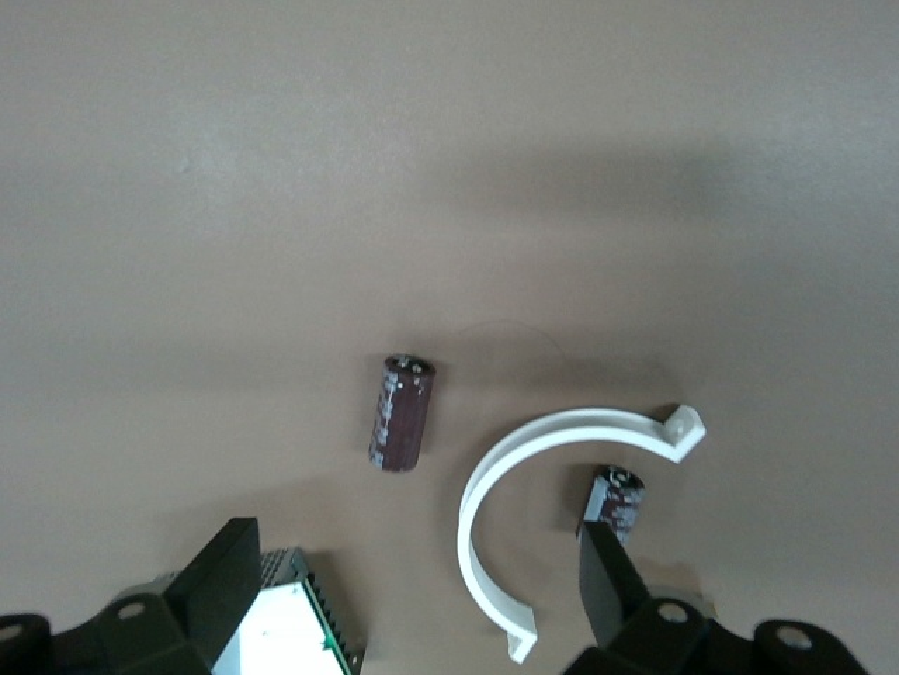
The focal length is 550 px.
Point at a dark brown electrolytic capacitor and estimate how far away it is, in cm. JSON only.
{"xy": [408, 383], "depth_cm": 29.5}
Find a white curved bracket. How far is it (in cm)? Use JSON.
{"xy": [672, 439], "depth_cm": 30.9}
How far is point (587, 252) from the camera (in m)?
0.296
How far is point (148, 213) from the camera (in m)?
0.298
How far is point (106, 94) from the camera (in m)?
0.280
